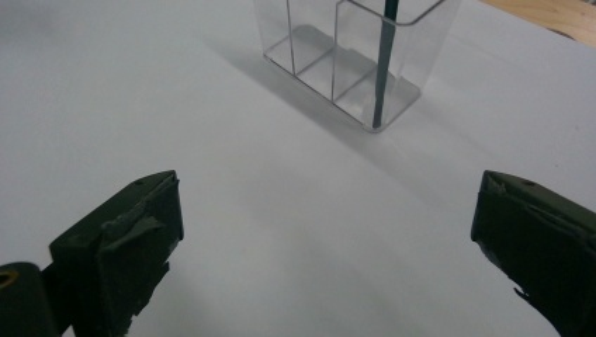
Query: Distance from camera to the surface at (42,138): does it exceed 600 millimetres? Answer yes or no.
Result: No
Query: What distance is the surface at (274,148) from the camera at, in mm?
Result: 217 millimetres
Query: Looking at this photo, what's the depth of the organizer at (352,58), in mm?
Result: 180 millimetres
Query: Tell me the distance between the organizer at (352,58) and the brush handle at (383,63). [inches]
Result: 0.9 inches
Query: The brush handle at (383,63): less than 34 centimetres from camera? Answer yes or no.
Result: Yes
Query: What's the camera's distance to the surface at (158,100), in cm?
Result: 24.7 centimetres
